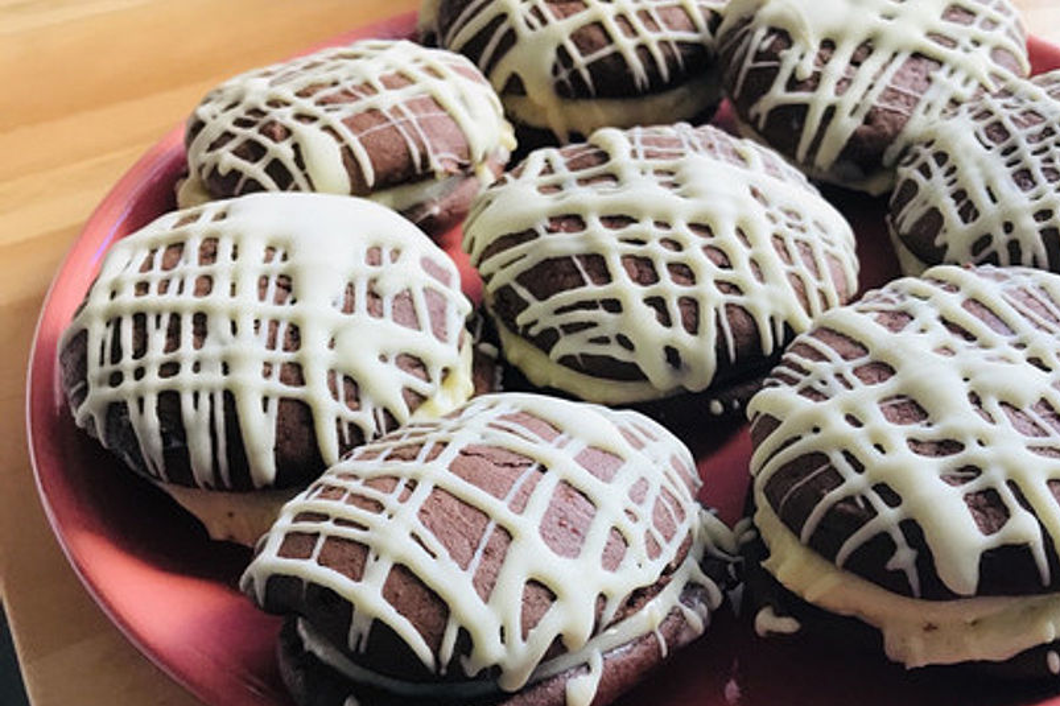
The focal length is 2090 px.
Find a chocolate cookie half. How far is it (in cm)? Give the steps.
Location: (487, 576)
Edges: (281, 643), (701, 508)
Apparent size = sqrt((701 - 281)^2 + (643 - 508)^2) = 441 px
True size ≈ 6.9 cm
Distance = focal length * true size / apparent size = 2090 * 6.9 / 441 = 32.7 cm
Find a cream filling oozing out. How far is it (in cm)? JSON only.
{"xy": [988, 614], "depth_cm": 33.3}
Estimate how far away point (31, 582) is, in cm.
38.7
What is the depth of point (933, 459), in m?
0.333
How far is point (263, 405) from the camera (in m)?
0.359
